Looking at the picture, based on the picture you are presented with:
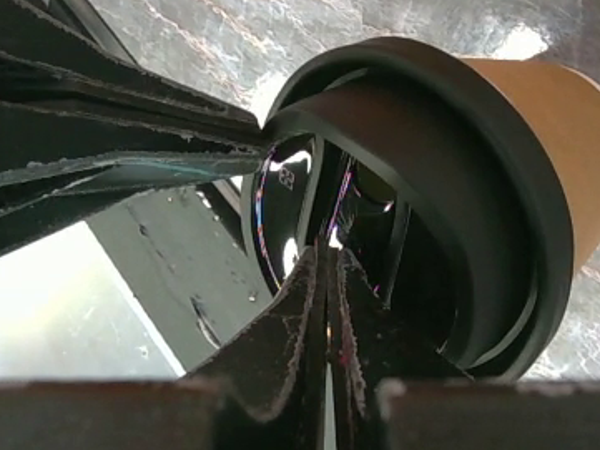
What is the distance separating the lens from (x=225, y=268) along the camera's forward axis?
1.198 ft

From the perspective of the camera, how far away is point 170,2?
1.091ft

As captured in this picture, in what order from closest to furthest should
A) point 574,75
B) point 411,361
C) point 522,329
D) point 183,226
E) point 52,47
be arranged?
1. point 411,361
2. point 52,47
3. point 522,329
4. point 574,75
5. point 183,226

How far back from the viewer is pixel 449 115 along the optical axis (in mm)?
125

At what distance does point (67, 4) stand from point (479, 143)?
36.0 centimetres

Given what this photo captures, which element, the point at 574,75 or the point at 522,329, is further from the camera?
the point at 574,75

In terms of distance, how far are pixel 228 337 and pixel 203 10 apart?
255 mm

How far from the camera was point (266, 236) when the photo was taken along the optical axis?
0.164 metres

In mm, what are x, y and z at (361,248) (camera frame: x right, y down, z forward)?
(14, 5, 146)

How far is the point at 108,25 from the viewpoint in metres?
0.379

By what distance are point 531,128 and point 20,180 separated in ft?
0.298

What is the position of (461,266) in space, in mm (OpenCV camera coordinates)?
(30, 8, 120)

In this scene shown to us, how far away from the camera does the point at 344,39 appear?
0.855 feet

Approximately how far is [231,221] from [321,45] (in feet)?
0.392

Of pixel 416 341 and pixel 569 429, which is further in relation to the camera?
pixel 416 341

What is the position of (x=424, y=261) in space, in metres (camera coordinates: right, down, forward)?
(0.026, 0.007, 0.134)

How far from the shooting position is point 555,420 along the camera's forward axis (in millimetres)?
33

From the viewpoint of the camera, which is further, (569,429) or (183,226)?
(183,226)

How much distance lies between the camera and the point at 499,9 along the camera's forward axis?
0.211 metres

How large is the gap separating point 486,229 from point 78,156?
7.4 cm

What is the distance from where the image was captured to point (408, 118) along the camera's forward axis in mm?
125

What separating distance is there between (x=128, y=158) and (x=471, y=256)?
66 mm

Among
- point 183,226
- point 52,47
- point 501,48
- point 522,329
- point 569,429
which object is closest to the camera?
point 569,429
